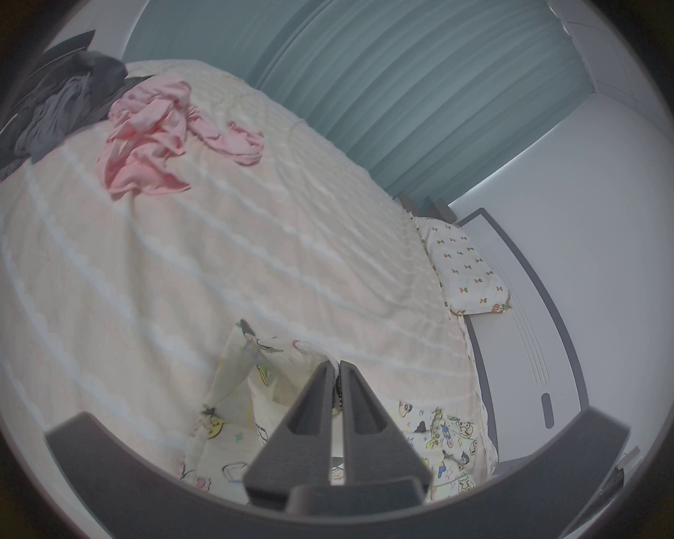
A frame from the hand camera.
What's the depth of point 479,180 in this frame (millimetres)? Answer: In camera coordinates, point 479,180 has a depth of 1146 mm.
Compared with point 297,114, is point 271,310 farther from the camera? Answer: Nope
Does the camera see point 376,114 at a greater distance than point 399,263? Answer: Yep
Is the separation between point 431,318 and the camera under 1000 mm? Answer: Yep
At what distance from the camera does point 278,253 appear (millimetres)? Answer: The distance between the lens and point 278,253 is 258 mm.
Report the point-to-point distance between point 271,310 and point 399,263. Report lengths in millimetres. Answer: Measured in 3D, the distance from point 271,310 to point 399,263 is 451 mm.
